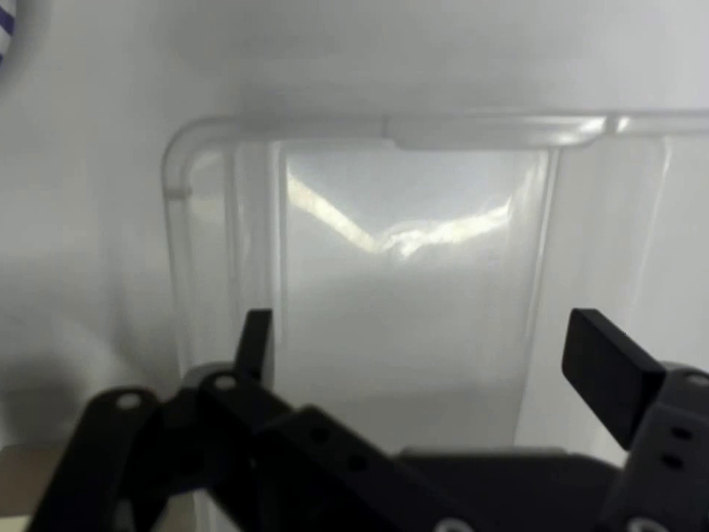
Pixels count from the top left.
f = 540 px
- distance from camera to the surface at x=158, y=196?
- Its depth is about 26.7 cm.
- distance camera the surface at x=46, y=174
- Looks like 25.6 cm.
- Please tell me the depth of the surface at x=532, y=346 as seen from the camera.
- About 33.2 cm from the camera.
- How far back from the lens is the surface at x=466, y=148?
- It's roughly 27.6 cm from the lens.
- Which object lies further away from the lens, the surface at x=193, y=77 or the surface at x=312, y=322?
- The surface at x=312, y=322 is farther.
